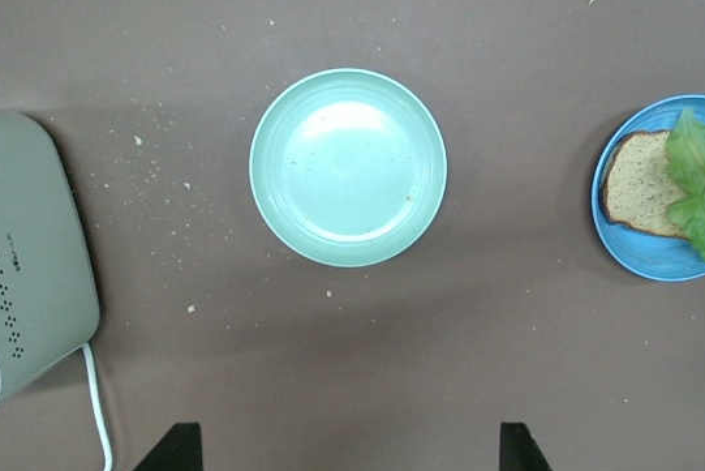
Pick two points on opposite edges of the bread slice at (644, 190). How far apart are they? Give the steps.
Actual span: about 10.4 cm
Endpoints: (644, 132), (644, 231)
Span in pixels = 231 - 132 = 99 px
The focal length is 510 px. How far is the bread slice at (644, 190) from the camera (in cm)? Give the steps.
Distance = focal length * actual span / span in pixels = 510 * 10.4 / 99 = 53.6 cm
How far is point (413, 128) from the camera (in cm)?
51.4
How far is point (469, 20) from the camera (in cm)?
50.9
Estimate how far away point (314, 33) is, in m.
0.503
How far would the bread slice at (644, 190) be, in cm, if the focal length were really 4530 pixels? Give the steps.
Distance = focal length * actual span / span in pixels = 4530 * 10.4 / 99 = 475.9 cm
